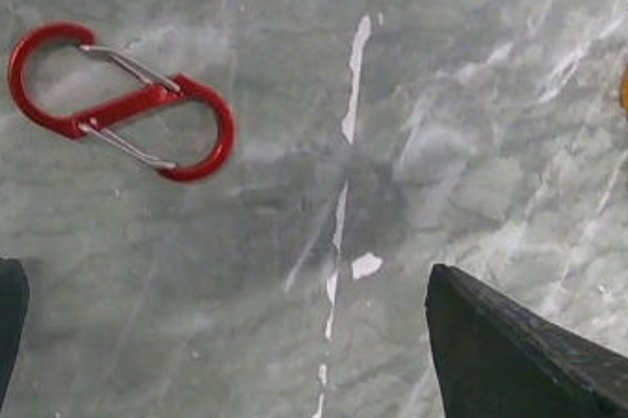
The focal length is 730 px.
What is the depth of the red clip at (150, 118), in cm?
15.7
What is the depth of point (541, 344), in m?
0.101
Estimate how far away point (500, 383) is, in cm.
11.0
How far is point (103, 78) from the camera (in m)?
0.158
